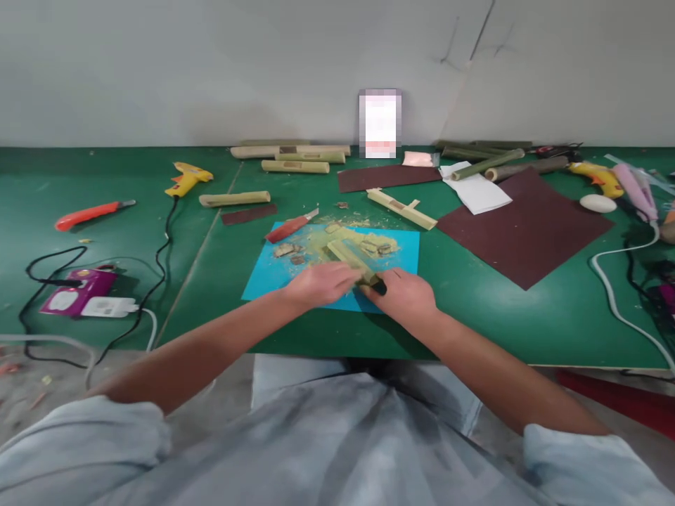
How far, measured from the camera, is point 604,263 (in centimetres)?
34.0

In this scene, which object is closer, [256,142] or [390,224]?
[390,224]

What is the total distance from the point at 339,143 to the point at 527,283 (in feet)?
1.82

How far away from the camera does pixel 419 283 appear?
1.043 ft

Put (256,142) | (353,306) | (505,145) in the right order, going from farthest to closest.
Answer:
1. (256,142)
2. (505,145)
3. (353,306)

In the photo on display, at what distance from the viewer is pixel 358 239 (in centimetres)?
43.1

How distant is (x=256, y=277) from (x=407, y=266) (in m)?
0.28

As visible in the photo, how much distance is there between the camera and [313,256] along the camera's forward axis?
0.43 meters

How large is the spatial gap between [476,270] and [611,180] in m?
0.41

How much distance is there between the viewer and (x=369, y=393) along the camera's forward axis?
1.197ft

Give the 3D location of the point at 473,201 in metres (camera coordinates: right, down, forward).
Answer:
(0.283, -0.142, 0.428)

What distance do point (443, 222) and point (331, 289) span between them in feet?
0.94

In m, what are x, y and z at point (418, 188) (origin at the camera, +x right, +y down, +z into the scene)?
(0.179, -0.189, 0.475)

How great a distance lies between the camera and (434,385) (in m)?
0.43

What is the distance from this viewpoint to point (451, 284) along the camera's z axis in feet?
1.20

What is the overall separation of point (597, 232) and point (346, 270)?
499 millimetres

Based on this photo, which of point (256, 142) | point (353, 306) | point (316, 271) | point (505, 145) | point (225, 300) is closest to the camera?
point (316, 271)

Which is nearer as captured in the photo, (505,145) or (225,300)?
(225,300)

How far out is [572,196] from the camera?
398 mm

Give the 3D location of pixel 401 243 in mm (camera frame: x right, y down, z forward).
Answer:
(122, -25, 415)

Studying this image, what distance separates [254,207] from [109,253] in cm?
30.5

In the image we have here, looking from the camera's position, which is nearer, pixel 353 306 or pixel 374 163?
pixel 353 306

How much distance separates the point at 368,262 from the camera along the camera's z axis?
16.05 inches
